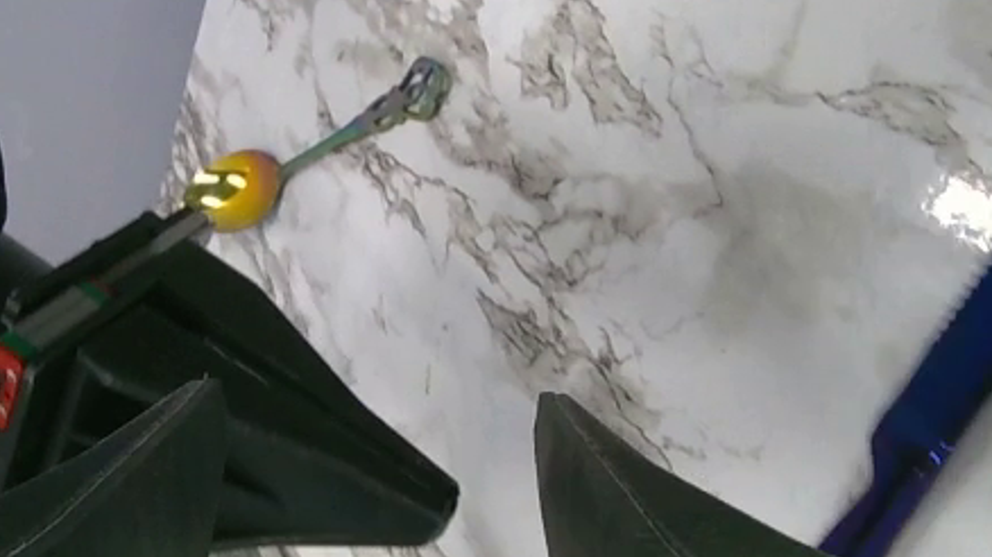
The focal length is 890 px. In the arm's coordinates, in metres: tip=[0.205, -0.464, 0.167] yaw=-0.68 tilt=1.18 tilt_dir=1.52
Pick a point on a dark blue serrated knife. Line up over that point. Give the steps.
Dark blue serrated knife: pixel (913, 440)
Where the gripper would land: (843, 362)
Offset right in the picture: about 0.018 m
Offset up in the picture: about -0.018 m
Picture right, in the arm's axes = (cos(yaw), sin(yaw)) = (cos(-0.68), sin(-0.68)) = (0.778, -0.629)
Picture up, in the arm's axes = (-sin(yaw), cos(yaw)) = (0.629, 0.778)
Move = offset right * picture right + offset up * picture up = 0.018 * (0.778, -0.629) + (-0.018) * (0.629, 0.778) = (0.003, -0.025) m
New position = tip + move = (0.205, -0.464) + (0.003, -0.025) = (0.208, -0.489) m
Length of the move = sqrt(0.003^2 + (-0.025)^2) = 0.025 m
Lined up already (within 0.02 m)? 0.025 >= 0.02, so no
